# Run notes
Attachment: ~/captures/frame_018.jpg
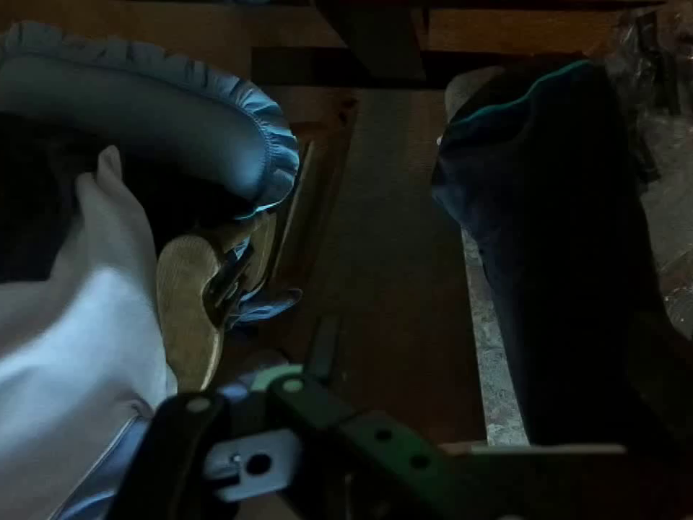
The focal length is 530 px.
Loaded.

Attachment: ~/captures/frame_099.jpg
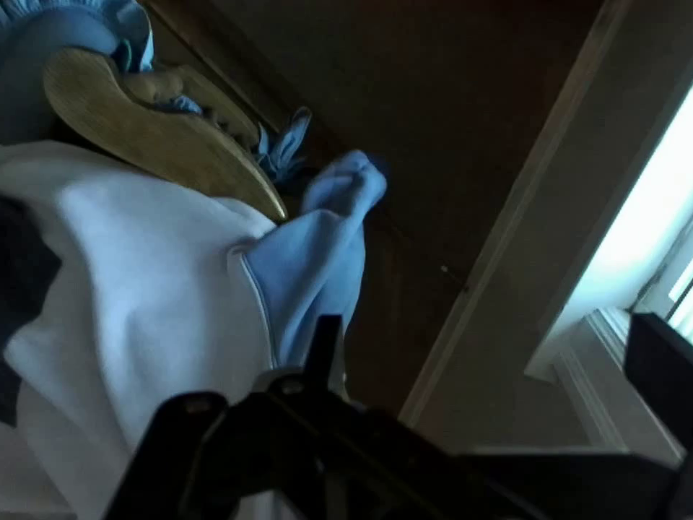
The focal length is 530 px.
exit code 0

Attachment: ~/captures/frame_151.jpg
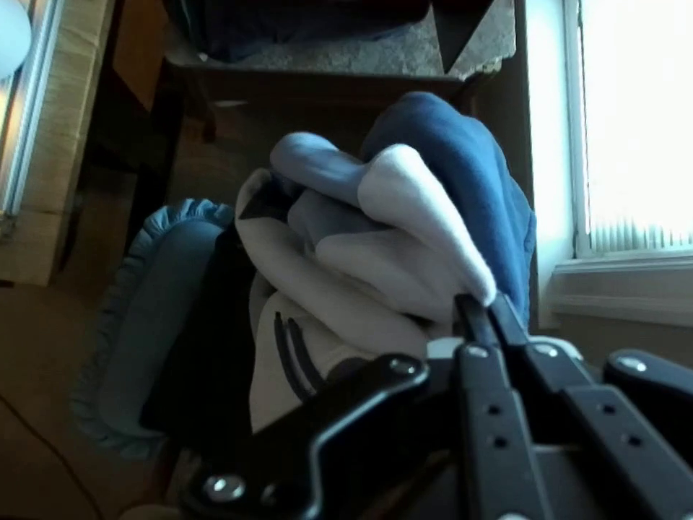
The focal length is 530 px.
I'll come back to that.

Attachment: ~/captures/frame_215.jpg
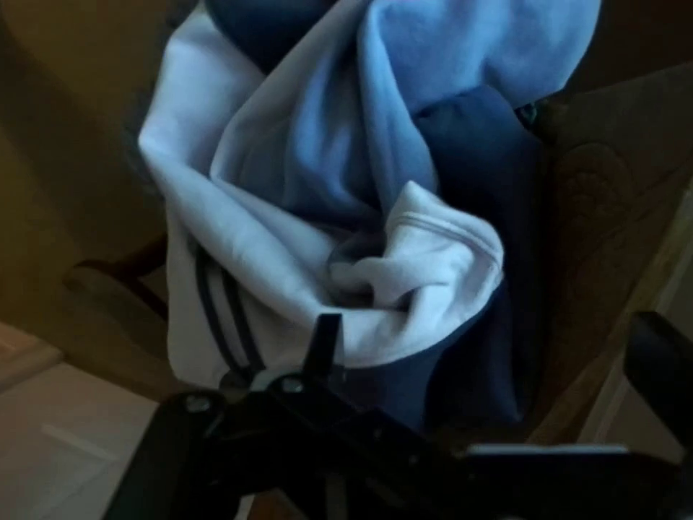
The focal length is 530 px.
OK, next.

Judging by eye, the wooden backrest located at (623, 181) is 10.3 inches from the camera.
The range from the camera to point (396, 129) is 13.1 inches.
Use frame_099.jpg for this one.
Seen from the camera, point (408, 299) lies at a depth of 49.7 inches.
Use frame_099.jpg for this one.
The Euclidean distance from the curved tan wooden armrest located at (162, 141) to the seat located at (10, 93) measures 13.1 inches.
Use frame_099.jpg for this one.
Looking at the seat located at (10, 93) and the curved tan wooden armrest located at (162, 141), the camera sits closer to the curved tan wooden armrest.
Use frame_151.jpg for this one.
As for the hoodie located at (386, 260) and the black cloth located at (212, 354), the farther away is the black cloth.
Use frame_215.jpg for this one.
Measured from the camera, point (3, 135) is 56.8 inches away.
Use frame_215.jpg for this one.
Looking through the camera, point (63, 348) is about 61.6 inches away.
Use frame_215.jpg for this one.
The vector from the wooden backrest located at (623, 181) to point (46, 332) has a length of 65.0 inches.
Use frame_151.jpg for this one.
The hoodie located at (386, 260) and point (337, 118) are 55.3 inches apart.
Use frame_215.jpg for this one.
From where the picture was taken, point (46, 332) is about 61.7 inches away.
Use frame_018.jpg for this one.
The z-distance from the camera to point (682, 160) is 20.3 inches.
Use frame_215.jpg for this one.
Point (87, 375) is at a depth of 60.0 inches.
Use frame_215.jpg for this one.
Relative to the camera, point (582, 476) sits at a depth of 3.4 inches.
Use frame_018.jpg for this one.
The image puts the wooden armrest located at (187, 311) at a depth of 22.1 inches.
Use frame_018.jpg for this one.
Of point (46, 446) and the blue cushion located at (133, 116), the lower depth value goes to point (46, 446).
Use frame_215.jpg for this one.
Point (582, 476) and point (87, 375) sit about 64.8 inches from each other.
